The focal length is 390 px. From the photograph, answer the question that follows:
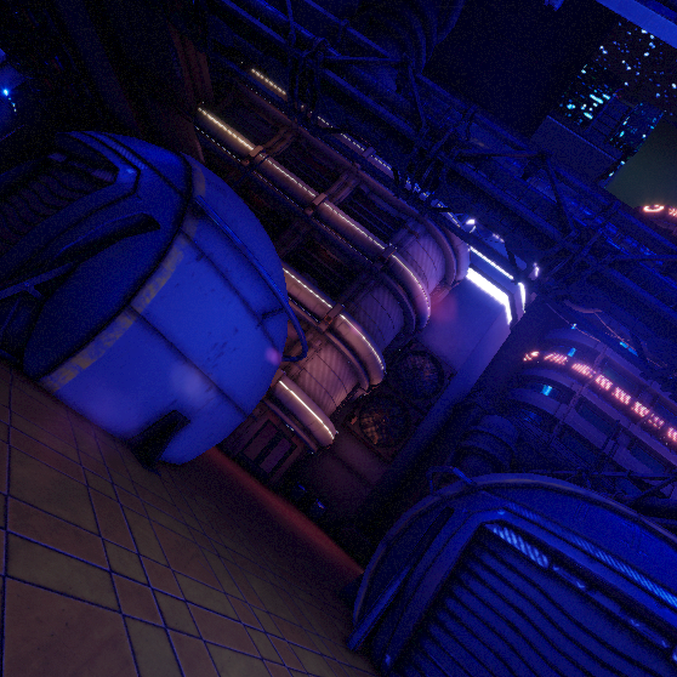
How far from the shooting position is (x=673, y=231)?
40386mm

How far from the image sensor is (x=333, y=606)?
8.13 m

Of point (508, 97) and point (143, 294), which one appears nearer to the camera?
point (143, 294)

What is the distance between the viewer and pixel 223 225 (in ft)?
21.2

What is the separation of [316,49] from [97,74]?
1393 centimetres

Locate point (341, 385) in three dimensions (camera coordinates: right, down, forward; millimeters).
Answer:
(115, 2584, 21390)

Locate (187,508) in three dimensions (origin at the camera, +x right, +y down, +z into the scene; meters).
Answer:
(-2.42, 2.72, 6.06)

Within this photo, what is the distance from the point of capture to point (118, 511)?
4.07m

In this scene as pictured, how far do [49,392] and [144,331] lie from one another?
5.47ft

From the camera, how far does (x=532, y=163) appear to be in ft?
39.4

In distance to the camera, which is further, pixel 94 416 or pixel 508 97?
pixel 508 97

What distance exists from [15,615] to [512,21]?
62355mm

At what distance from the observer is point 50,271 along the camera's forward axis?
536cm

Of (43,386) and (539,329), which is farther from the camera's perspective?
(539,329)

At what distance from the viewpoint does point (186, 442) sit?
7.40m

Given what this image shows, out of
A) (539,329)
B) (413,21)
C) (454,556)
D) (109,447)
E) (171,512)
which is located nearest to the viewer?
(171,512)

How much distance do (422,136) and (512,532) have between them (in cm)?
1021

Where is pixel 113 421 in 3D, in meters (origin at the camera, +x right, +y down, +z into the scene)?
(-3.70, 1.37, 6.19)

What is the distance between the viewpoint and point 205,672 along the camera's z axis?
114 inches

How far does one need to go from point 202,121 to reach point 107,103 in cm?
502

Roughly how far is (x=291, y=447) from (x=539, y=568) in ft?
51.2

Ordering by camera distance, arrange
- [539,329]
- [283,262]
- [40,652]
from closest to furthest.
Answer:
[40,652]
[283,262]
[539,329]

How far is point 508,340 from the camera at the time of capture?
129 feet
